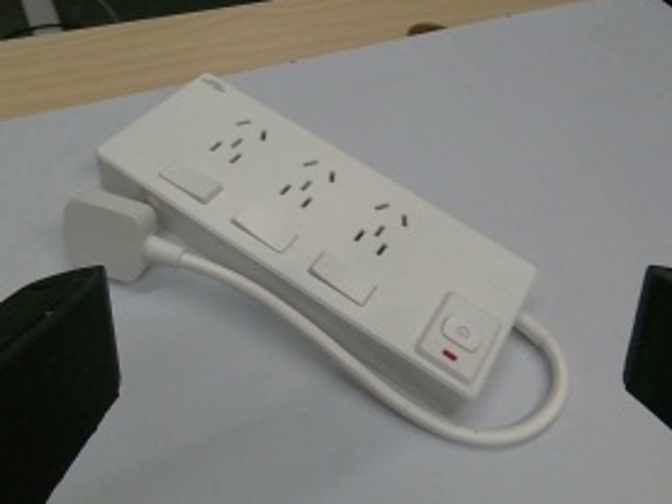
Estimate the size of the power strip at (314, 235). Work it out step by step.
True size ≈ 21.0 cm
Opposite edges: (131, 124), (500, 347)
Size in the image = sqrt((500 - 131)^2 + (347 - 124)^2) = 431 px
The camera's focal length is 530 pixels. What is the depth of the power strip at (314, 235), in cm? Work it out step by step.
Depth = focal length * true size / size in the image = 530 * 21.0 / 431 = 25.8 cm
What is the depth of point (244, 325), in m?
0.246
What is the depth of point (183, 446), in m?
0.213
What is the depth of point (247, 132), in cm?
27.7
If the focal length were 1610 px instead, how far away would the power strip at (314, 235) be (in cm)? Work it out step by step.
Depth = focal length * true size / size in the image = 1610 * 21.0 / 431 = 78.4 cm
